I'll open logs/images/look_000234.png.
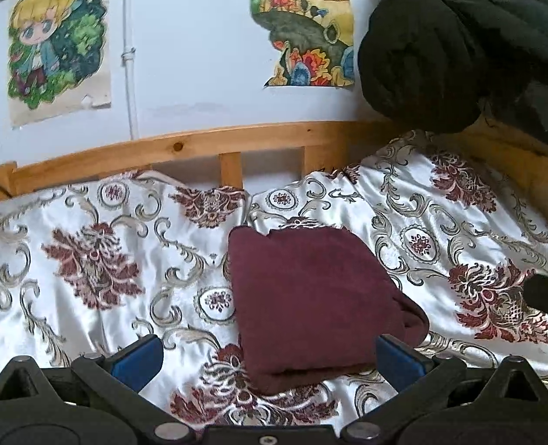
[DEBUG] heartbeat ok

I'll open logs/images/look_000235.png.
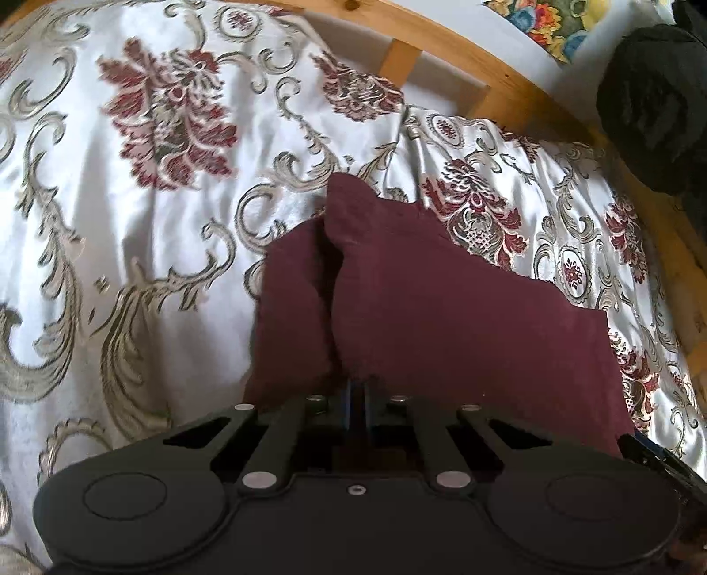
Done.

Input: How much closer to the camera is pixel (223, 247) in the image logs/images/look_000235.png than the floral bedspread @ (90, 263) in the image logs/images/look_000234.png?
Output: 7.9 inches
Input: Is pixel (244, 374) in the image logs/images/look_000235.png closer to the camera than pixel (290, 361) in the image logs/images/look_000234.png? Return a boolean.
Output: true
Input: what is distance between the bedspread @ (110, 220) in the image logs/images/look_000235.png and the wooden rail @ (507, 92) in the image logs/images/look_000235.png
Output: 23.8 inches
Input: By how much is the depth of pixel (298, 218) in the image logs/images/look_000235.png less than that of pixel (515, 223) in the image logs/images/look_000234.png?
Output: 8.9 inches
